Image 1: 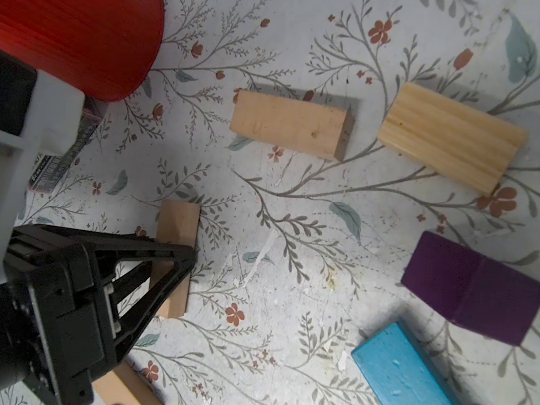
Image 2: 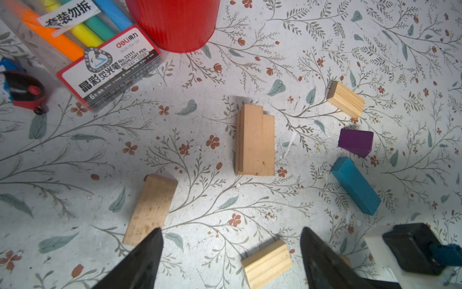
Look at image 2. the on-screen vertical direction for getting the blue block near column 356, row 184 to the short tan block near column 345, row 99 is up
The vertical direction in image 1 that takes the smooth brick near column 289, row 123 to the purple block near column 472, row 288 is down.
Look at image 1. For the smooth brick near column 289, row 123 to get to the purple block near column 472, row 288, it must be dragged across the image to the right.
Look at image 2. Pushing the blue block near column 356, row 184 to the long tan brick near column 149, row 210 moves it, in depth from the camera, closer
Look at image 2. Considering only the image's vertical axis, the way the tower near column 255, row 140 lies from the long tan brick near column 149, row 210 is up.
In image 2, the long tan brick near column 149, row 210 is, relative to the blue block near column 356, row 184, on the left.
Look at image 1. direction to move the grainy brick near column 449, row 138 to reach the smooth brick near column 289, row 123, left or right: left
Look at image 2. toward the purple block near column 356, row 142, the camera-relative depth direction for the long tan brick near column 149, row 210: farther
